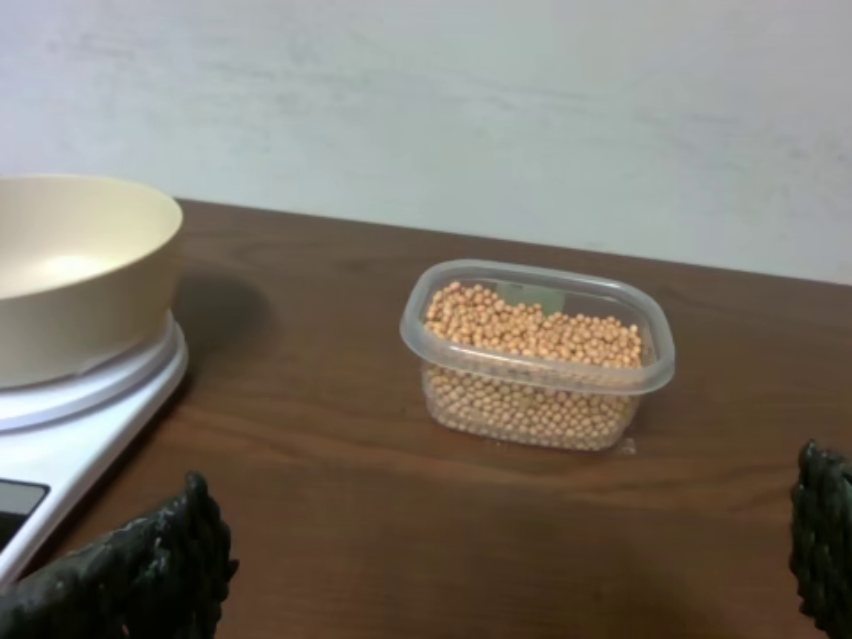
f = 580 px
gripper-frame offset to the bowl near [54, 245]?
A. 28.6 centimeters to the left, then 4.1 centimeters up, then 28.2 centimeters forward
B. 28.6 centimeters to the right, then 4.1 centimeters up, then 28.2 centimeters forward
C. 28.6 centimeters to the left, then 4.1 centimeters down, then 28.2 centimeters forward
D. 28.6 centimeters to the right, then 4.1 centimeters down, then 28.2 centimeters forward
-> C.
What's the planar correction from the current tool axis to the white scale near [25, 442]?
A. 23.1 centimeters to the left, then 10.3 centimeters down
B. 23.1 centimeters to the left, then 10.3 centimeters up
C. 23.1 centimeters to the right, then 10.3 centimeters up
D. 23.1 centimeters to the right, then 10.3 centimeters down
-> A.
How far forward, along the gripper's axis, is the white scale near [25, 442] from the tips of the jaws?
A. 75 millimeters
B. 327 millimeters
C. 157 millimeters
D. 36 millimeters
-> C.
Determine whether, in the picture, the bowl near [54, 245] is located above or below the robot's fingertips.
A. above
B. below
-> A.
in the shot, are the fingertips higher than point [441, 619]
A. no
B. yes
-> B.
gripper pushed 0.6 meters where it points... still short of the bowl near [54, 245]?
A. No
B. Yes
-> A.
